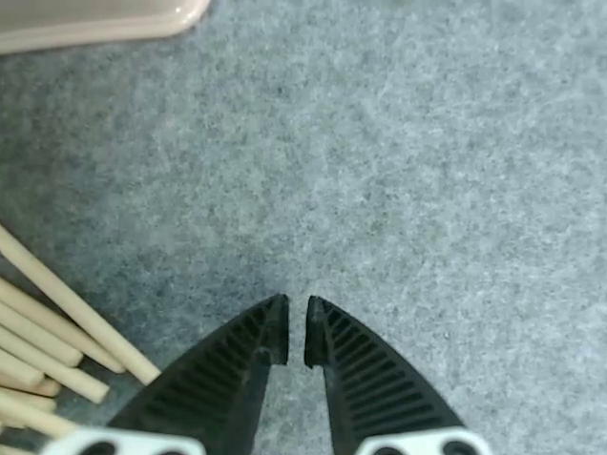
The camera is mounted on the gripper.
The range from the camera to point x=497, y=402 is 5.3 inches.
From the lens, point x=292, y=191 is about 5.5 inches away.
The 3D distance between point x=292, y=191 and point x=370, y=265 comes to 1.4 inches.
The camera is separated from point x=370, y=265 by 5.4 inches.
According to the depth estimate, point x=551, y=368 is 5.3 inches from the camera.
